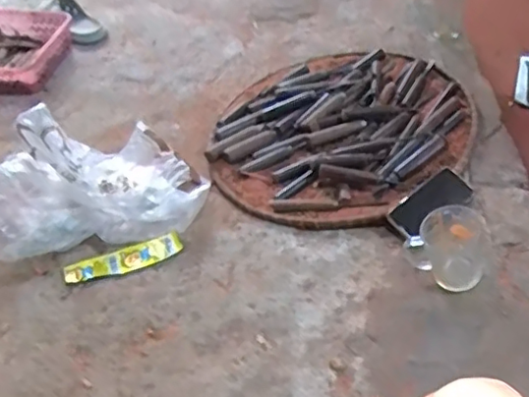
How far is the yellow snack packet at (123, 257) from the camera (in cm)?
96.3
